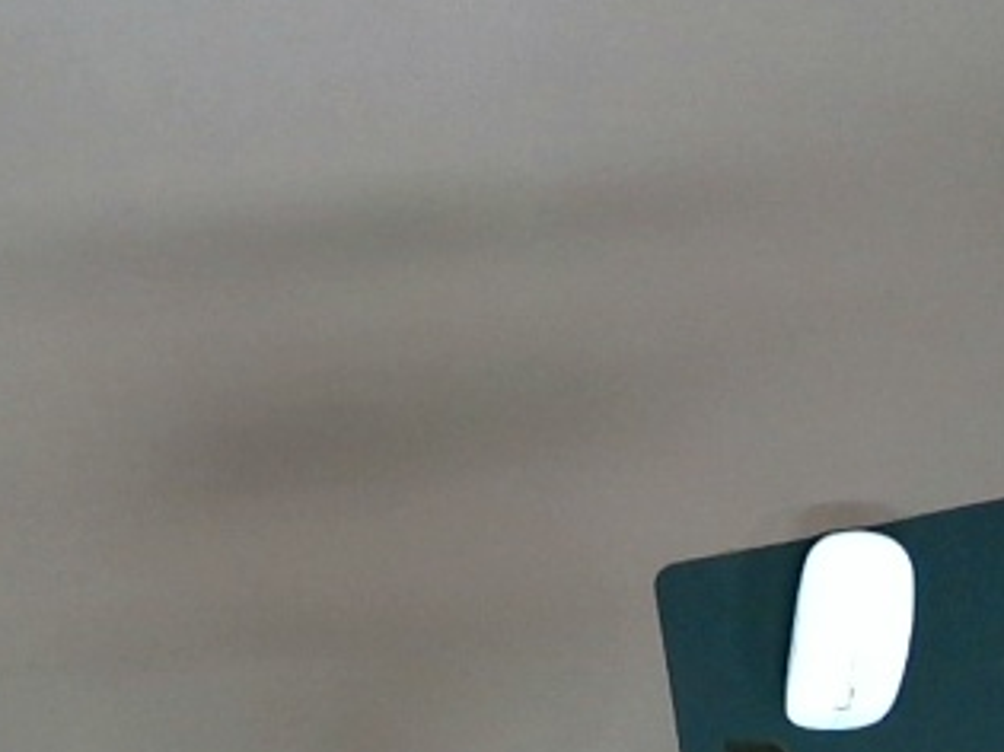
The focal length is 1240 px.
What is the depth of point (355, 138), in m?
0.555
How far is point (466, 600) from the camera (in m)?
0.624
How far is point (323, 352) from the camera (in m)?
0.583
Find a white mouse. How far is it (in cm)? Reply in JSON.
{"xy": [852, 622], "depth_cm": 61.5}
